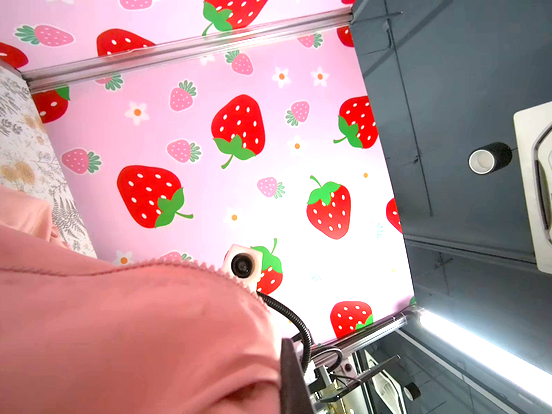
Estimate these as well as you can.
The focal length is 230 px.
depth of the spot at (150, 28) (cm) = 60
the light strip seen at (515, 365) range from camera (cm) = 55
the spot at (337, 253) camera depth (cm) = 79
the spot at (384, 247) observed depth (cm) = 82
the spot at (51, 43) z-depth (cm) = 55
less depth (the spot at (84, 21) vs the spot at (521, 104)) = spot at (84, 21)
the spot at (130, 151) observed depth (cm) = 67
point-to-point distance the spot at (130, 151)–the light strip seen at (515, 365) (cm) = 114
